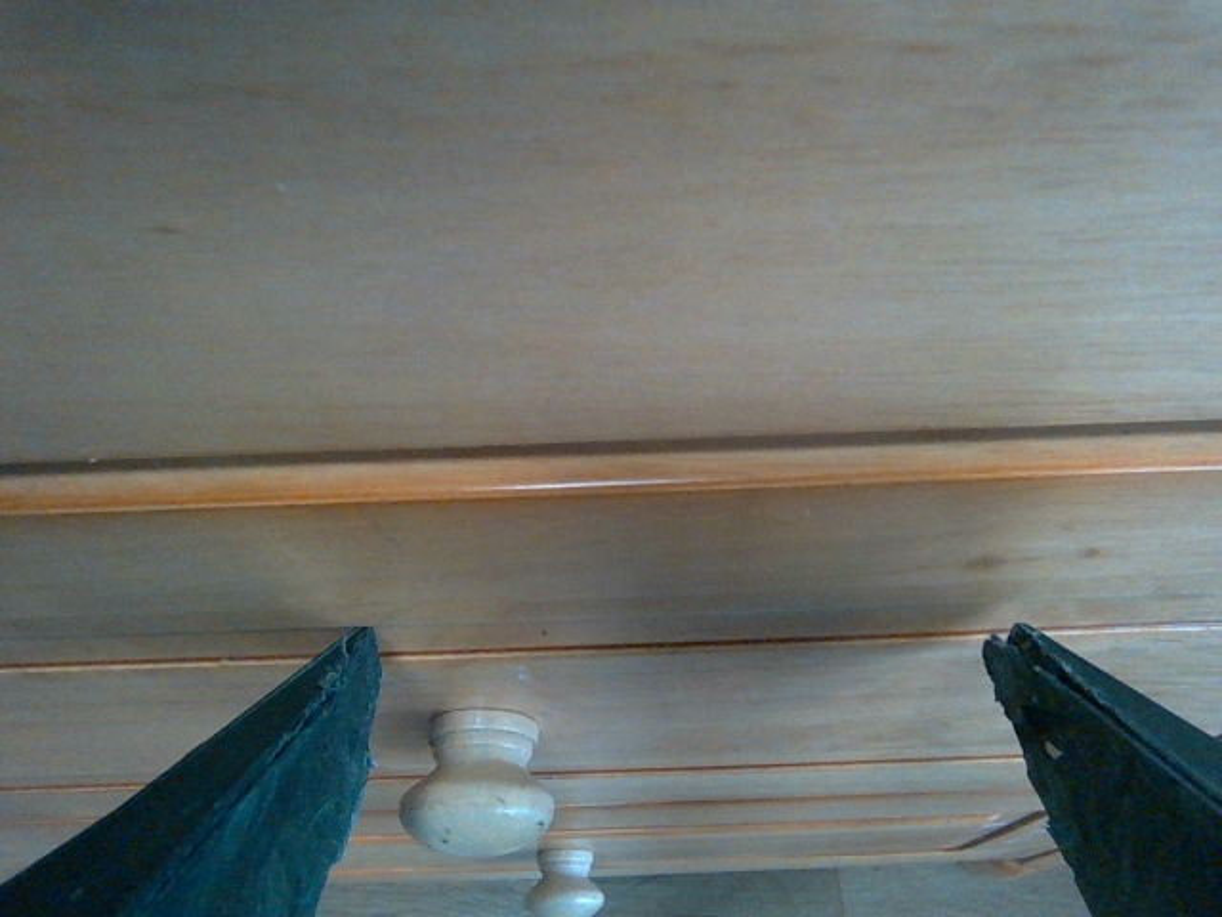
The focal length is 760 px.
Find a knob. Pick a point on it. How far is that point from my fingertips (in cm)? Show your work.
Where the fingertips would meet: pixel (672, 638), depth ≈ 10.0 cm
Knob: pixel (480, 784), depth ≈ 11.4 cm
Ahead = object depth − fingertip depth = 11.4 − 10.0 = 1.4 cm
Right of the fingertips ≈ -2.8 cm
Down from the fingertips ≈ 2.5 cm
Straight-line distance = √(ahead² + right² + down²) = √(1.4² + (-2.8)² + 2.5²) = 4.0 cm
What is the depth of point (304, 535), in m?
0.078
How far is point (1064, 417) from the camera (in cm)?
6.9
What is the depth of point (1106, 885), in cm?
8.1
